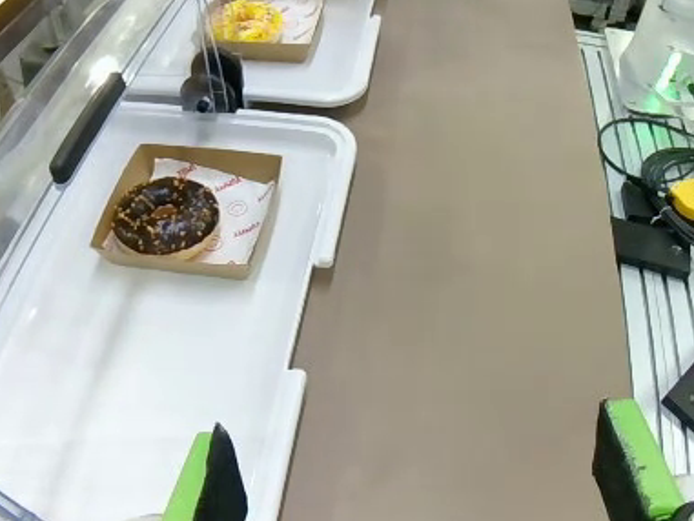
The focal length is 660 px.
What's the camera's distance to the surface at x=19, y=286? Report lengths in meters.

About 0.534 meters.

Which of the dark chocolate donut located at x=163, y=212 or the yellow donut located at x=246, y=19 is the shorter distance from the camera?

The dark chocolate donut.

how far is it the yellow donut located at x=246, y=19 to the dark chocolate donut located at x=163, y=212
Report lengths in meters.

About 0.319 meters.

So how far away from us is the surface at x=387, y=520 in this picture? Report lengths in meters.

About 0.425 meters.

